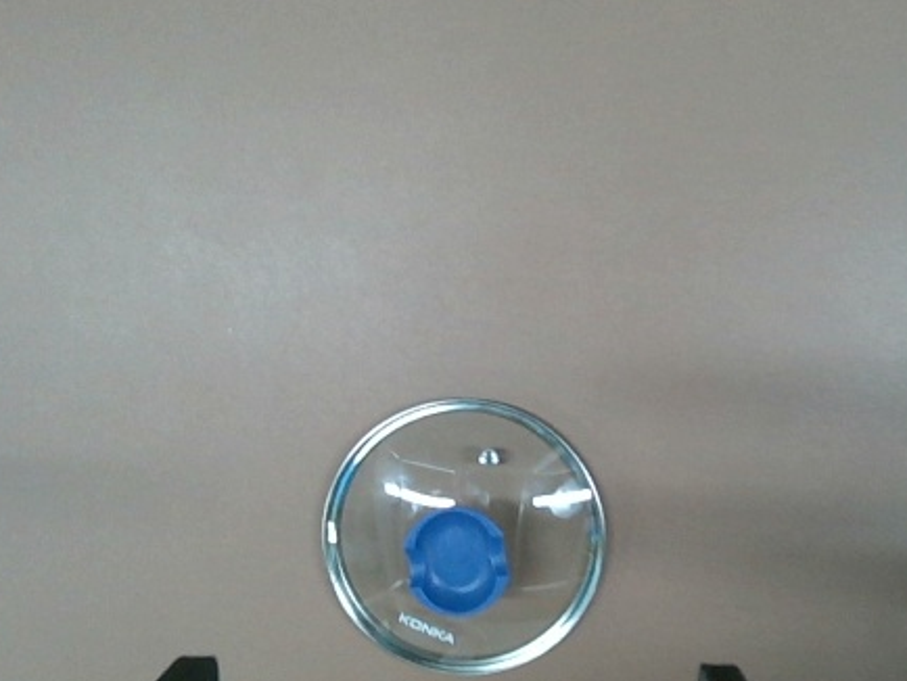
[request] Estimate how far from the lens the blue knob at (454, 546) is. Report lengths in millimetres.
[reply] 450
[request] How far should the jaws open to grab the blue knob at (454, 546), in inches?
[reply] 2.1
